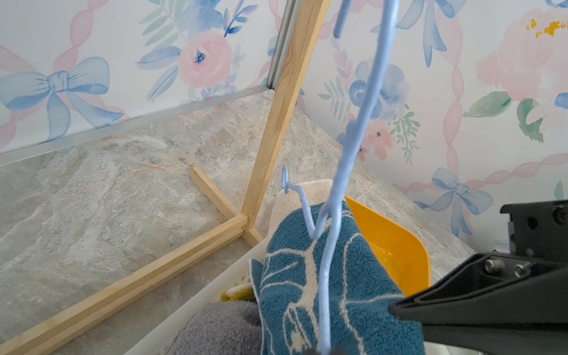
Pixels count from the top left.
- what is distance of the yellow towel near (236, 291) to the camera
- 30.0 centimeters
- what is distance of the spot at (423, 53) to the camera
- 63.3 centimeters
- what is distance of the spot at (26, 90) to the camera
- 47.9 centimeters
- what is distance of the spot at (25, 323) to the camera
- 34.3 centimeters
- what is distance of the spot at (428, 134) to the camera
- 68.6 centimeters
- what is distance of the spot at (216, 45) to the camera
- 69.0 centimeters
